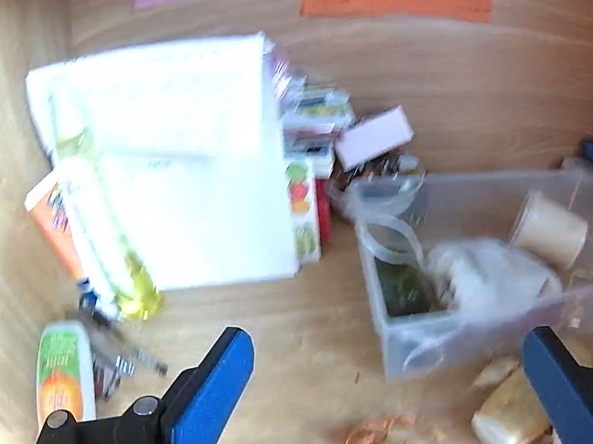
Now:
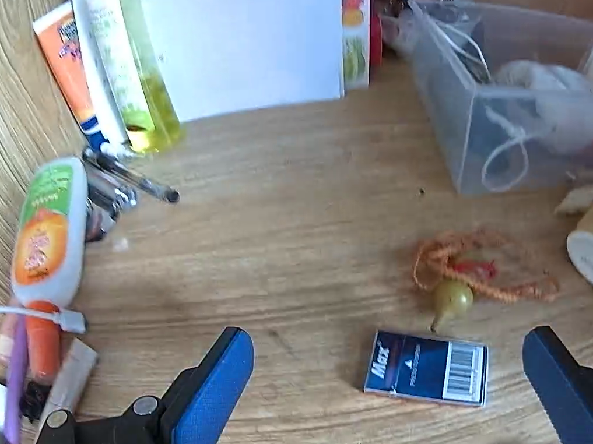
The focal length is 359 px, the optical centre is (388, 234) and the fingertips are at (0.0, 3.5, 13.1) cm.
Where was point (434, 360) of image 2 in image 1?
out of view
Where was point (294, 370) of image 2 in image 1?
out of view
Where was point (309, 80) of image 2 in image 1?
[266, 263]
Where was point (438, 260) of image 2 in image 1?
out of view
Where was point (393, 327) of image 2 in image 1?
out of view
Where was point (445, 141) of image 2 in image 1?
[378, 332]
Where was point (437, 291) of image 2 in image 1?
out of view
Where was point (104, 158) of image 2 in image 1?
[99, 315]
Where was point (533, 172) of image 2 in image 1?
[454, 353]
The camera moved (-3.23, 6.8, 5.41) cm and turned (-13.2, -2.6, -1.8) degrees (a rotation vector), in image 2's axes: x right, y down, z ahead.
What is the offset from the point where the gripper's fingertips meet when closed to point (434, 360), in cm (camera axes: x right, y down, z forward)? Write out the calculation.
Match in image 1: out of view, so can't triangulate
Depth by eye ~ 13.5 cm
Right of the camera ~ 1.8 cm
Down from the camera ~ 5.0 cm
From the fingertips = (right, down, depth) - fingertips = (1.8, 5.0, 13.5) - (0.0, 3.5, 13.1) = (1.8, 1.5, 0.4) cm
Between the fingers? maybe
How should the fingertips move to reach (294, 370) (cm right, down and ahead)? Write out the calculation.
Match in image 1: out of view, so can't triangulate
Depth by eye ~ 13.8 cm
Right of the camera ~ -3.9 cm
Down from the camera ~ 5.7 cm
From the fingertips = (right, down, depth) - fingertips = (-3.9, 5.7, 13.8) - (0.0, 3.5, 13.1) = (-3.9, 2.2, 0.7) cm
Between the fingers? no
